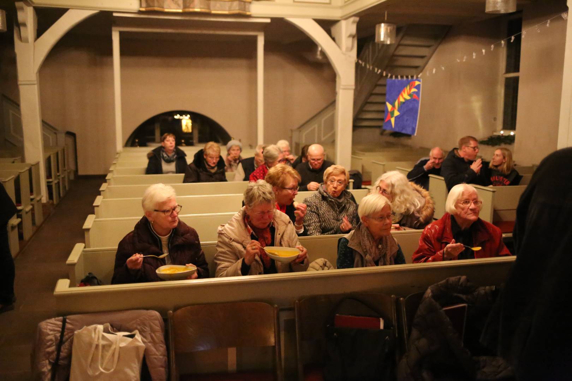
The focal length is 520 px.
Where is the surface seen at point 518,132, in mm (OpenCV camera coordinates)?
(3429, -850, 7680)

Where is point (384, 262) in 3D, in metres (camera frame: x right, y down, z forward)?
(0.55, 0.41, 2.91)

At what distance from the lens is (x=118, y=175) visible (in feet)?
21.9

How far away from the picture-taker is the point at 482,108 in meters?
8.70

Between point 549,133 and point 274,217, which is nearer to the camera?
point 274,217

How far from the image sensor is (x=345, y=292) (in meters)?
2.66

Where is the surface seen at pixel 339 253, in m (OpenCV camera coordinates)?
(0.30, 0.35, 2.93)

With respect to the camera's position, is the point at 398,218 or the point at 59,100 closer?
the point at 398,218

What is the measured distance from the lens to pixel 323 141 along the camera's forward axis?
446 inches

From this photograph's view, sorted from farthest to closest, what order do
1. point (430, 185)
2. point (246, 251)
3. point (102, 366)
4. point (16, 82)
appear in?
point (16, 82) → point (430, 185) → point (246, 251) → point (102, 366)

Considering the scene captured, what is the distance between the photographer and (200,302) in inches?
98.3

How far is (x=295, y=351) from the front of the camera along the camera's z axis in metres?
2.54

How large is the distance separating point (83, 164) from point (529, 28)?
8620 millimetres

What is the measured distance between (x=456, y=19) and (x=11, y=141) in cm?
857

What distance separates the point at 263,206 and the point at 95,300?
0.98 metres

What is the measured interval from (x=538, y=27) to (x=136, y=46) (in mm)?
7401

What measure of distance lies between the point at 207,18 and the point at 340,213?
5.17m

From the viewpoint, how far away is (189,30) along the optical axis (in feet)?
28.2

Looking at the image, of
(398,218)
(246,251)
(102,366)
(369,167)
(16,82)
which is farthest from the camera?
(16,82)

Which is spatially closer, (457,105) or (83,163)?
(457,105)

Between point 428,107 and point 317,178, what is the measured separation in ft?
17.2

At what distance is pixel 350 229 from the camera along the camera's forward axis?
12.6ft

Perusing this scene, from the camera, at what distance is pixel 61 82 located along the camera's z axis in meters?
10.6
